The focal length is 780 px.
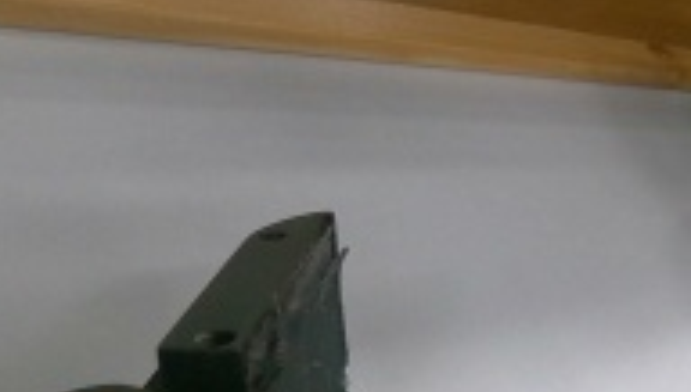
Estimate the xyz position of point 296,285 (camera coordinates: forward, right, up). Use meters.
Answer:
(0.092, -0.005, -0.010)

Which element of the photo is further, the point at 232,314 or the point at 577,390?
the point at 577,390

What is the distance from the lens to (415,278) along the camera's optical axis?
211 millimetres

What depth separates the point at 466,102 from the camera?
27.6 cm

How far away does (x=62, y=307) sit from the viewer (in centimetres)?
17.0

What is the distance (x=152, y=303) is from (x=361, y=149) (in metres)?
0.084

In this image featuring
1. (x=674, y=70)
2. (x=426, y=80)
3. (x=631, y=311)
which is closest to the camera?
(x=631, y=311)

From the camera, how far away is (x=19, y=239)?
0.177 meters

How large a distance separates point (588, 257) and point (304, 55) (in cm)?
11.0

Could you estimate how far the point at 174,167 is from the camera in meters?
0.206

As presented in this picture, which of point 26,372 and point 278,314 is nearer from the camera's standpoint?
point 278,314

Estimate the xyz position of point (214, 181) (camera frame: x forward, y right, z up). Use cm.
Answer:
(20.7, -3.1, 0.3)

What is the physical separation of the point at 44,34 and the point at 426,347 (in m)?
0.123

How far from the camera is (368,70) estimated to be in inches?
10.40

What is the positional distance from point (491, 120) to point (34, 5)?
0.140 meters

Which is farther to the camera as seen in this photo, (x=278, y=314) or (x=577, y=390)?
(x=577, y=390)

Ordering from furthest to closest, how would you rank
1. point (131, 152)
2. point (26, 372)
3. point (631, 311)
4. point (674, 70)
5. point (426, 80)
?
point (674, 70) > point (426, 80) > point (631, 311) > point (131, 152) > point (26, 372)

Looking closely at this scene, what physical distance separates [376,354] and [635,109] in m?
0.194

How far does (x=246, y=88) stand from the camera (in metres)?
0.235

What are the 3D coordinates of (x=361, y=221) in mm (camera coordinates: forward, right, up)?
(218, 5, -7)

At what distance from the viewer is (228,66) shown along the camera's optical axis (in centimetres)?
23.8

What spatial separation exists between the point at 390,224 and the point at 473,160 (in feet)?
0.162

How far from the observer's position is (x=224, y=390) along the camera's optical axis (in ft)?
0.255
